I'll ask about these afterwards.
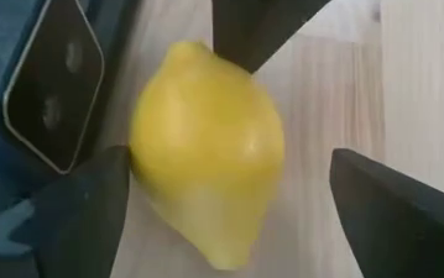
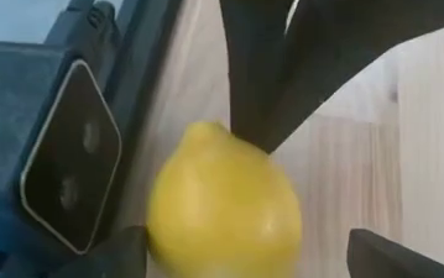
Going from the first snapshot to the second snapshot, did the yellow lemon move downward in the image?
yes

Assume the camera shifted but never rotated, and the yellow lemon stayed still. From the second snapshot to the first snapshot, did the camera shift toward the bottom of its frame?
yes

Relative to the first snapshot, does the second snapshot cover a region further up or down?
up

